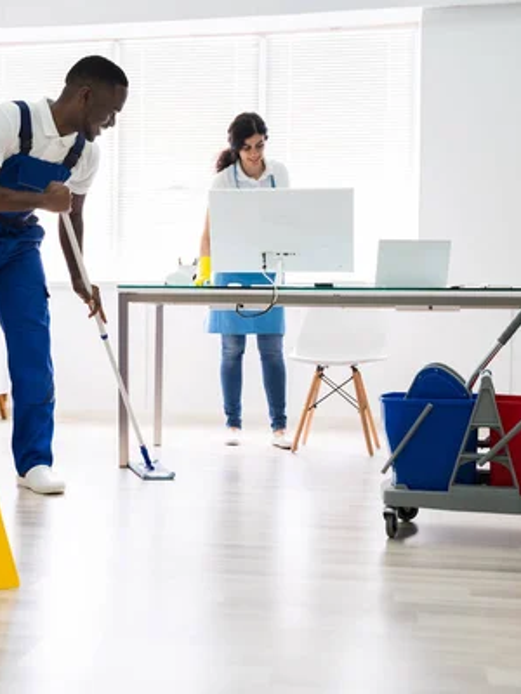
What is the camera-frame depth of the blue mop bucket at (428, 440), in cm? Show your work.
Edge pixels: (428, 398), (428, 490)
Physical span across the view ≈ 22.7 cm
Span in pixels = 490 - 398 = 92 px
Focal length ≈ 1040 px
Distance = focal length × physical span / span in pixels = 1040 × 22.7 / 92 = 256.6 cm
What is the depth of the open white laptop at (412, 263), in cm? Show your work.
Edge pixels: (376, 263), (449, 263)
Physical span across the view ≈ 24.1 cm
Span in pixels = 449 - 376 = 73 px
Distance = focal length × physical span / span in pixels = 1040 × 24.1 / 73 = 343.3 cm
